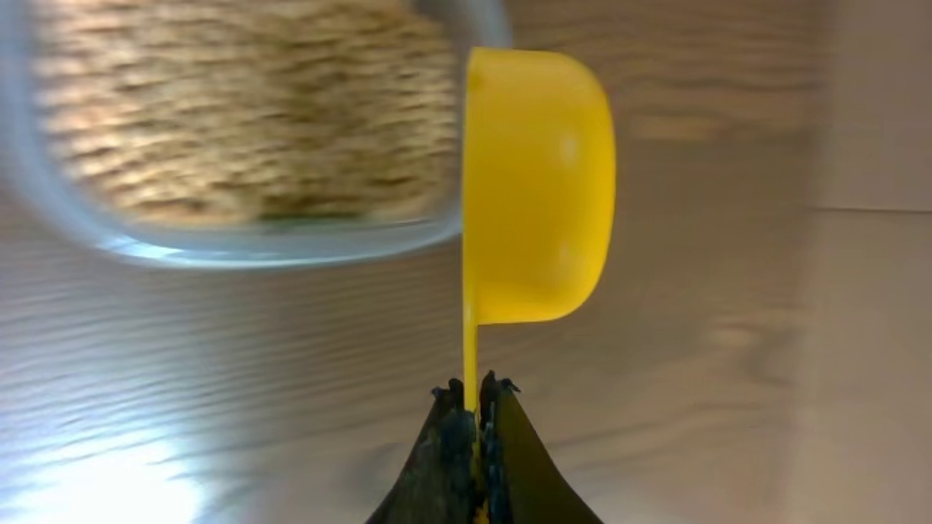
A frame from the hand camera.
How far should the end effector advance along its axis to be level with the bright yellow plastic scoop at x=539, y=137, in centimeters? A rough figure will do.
2
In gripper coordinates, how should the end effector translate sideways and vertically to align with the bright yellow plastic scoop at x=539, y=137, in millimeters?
right by 15 / up by 54
